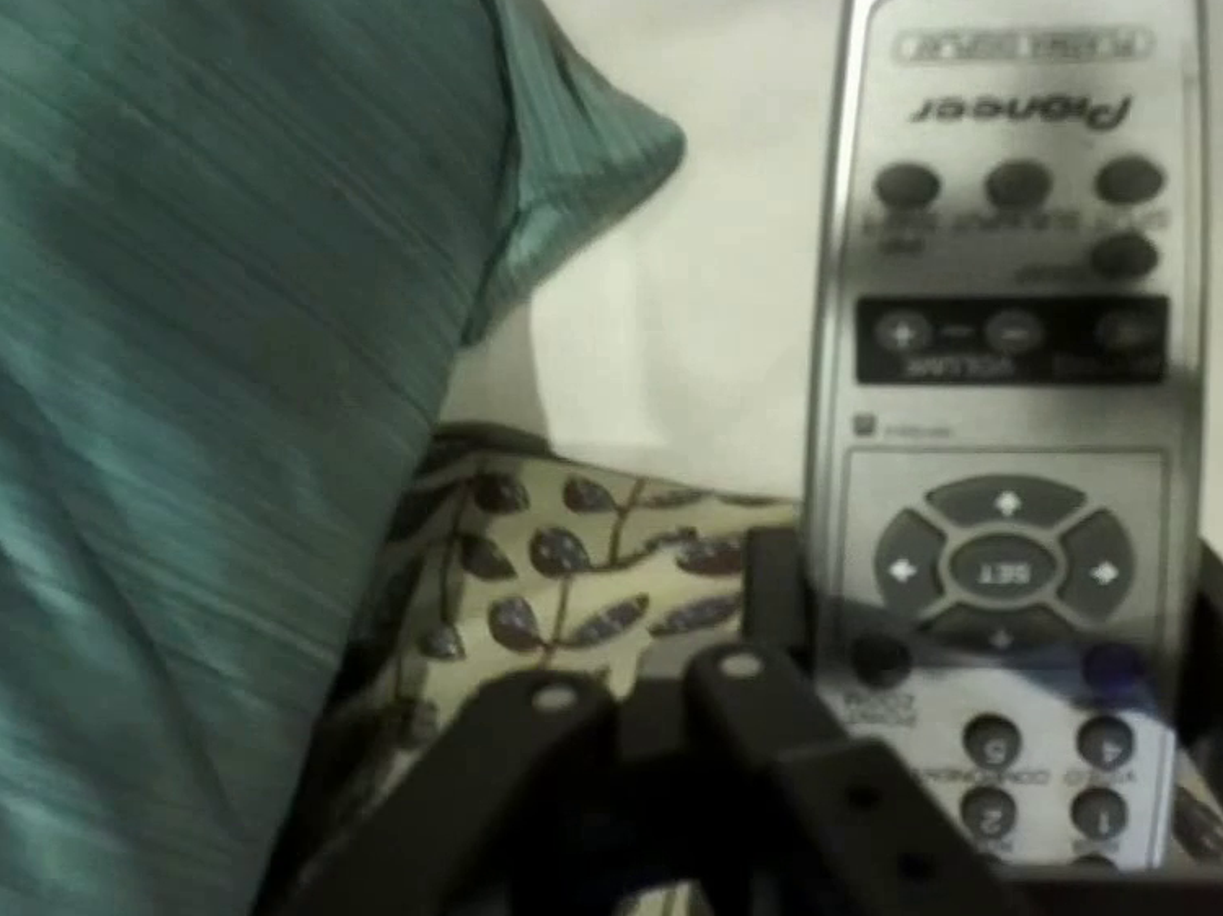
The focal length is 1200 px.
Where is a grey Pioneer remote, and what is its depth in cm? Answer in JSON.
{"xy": [1005, 447], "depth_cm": 13.4}
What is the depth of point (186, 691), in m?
0.21
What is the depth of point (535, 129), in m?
0.27
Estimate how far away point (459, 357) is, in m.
0.30
